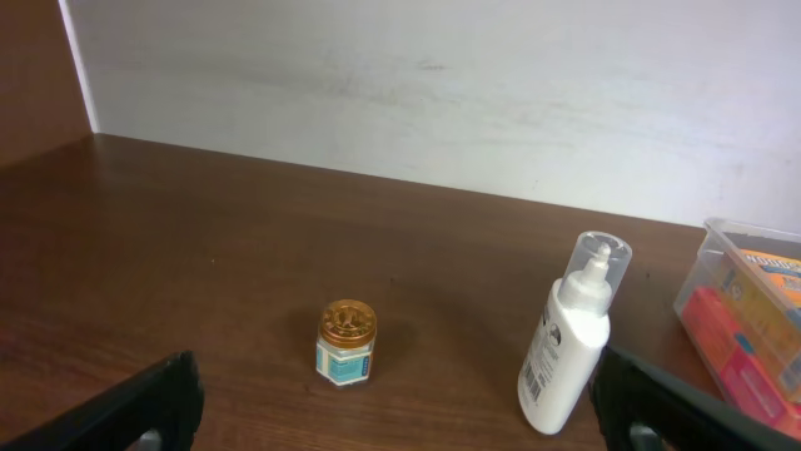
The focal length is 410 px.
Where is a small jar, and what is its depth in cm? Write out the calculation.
Position in the image: (346, 338)
Opposite edges: (340, 385), (351, 299)
Size in the image = sqrt((351 - 340)^2 + (385 - 299)^2) = 87 px
Physical size: about 6.0 cm
Depth = focal length * physical size / size in the image = 410 * 6.0 / 87 = 28.3 cm
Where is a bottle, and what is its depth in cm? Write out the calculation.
Position in the image: (571, 336)
Opposite edges: (539, 320), (605, 344)
Size in the image = sqrt((605 - 539)^2 + (344 - 320)^2) = 70 px
Physical size: about 4.2 cm
Depth = focal length * physical size / size in the image = 410 * 4.2 / 70 = 24.6 cm
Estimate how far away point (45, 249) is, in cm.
39.0
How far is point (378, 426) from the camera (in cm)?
26.9
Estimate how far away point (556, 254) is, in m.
0.49
